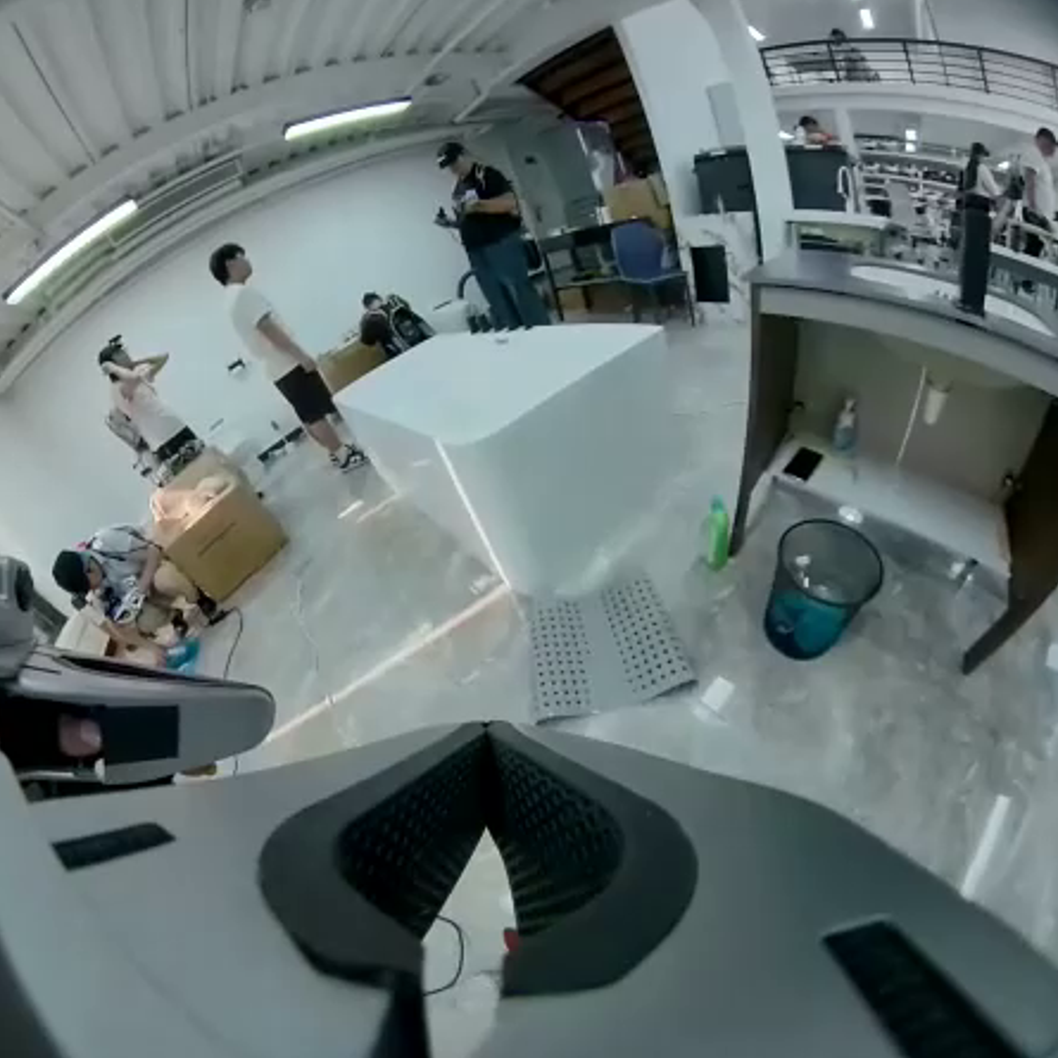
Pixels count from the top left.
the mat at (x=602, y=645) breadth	15 inches
